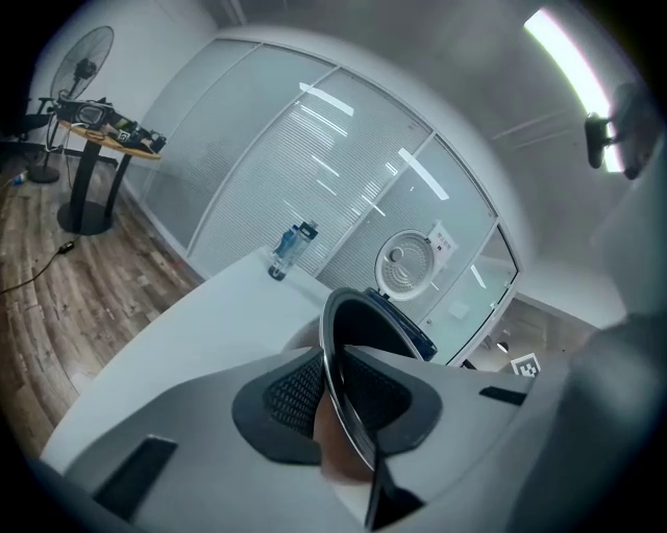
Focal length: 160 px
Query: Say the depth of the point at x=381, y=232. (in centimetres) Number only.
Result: 121.7
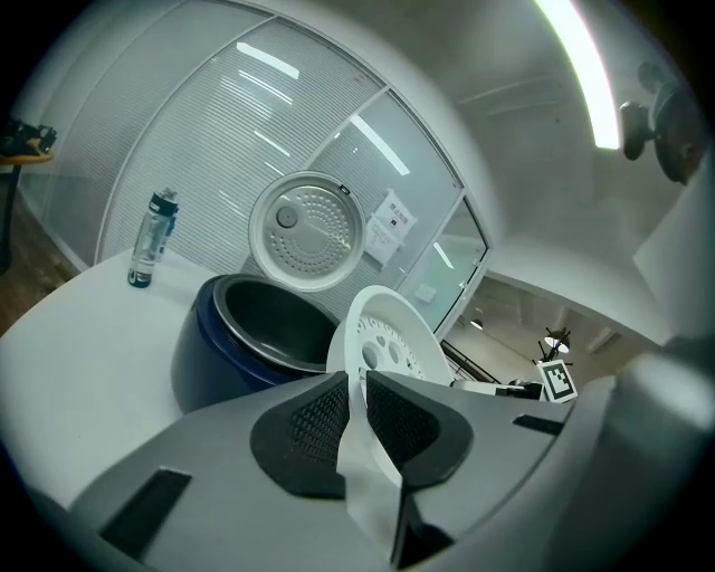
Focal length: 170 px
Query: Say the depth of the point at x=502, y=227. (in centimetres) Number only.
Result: 143.2
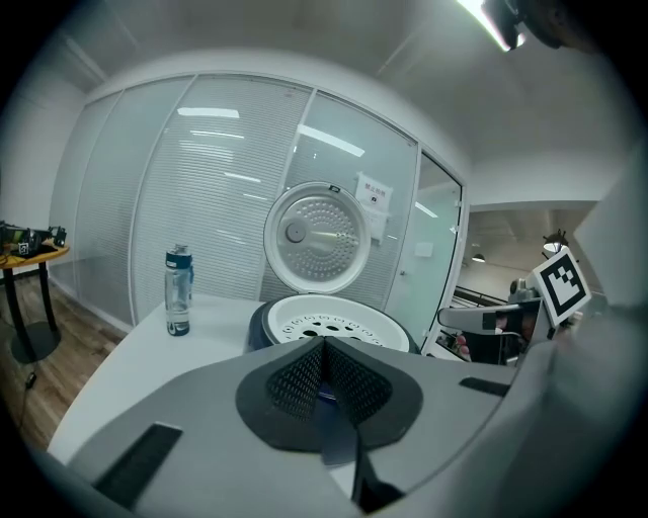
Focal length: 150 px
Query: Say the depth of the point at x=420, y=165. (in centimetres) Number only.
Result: 120.7
